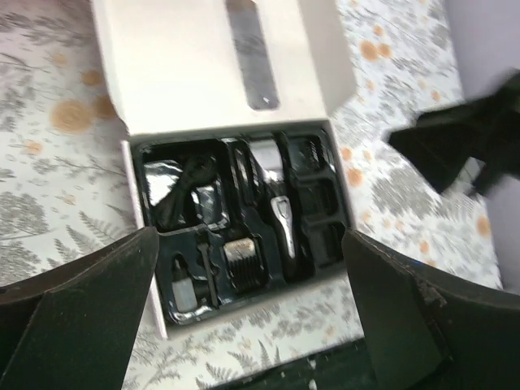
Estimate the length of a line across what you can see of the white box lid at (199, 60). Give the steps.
Real size ≈ 28.3 cm
Endpoints: (105, 69), (348, 47)
Apparent size = √((348 − 105)² + (69 − 47)²) = 244 px
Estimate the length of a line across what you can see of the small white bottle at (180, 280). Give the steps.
Real size ≈ 5.7 cm
Endpoints: (175, 258), (188, 311)
Apparent size = √((188 − 175)² + (311 − 258)²) = 55 px
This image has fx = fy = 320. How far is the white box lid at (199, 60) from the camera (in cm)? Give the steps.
Distance from the camera = focal length × real size ÷ apparent size = 320 × 28.3 ÷ 244 = 37.1 cm
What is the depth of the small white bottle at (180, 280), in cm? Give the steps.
Distance from the camera = focal length × real size ÷ apparent size = 320 × 5.7 ÷ 55 = 33.2 cm
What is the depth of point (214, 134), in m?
0.369
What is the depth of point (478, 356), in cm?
6.3
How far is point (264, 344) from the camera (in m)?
0.415
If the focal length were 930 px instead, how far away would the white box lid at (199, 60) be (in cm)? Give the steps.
Distance from the camera = focal length × real size ÷ apparent size = 930 × 28.3 ÷ 244 = 107.9 cm
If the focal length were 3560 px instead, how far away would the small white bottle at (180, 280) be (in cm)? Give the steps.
Distance from the camera = focal length × real size ÷ apparent size = 3560 × 5.7 ÷ 55 = 368.9 cm
